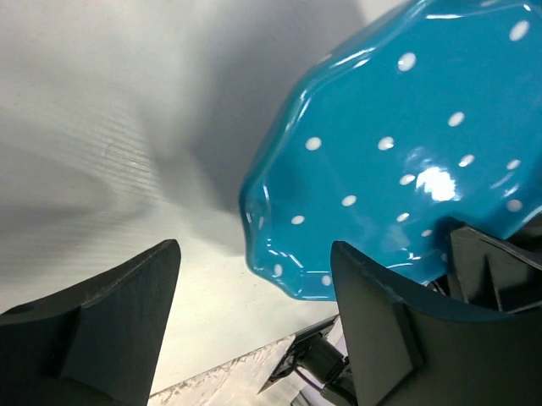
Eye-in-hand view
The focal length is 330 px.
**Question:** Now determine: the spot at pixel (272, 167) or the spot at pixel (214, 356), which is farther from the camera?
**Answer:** It would be the spot at pixel (214, 356).

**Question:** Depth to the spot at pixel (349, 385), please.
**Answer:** Looks like 0.523 meters.

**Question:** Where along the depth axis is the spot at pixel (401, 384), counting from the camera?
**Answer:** Roughly 0.075 meters.

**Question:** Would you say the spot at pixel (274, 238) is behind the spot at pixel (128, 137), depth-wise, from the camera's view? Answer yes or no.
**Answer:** Yes

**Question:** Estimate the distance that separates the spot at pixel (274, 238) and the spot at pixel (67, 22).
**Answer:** Somewhere around 0.115 meters.

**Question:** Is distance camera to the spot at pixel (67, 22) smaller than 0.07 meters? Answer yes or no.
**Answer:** No

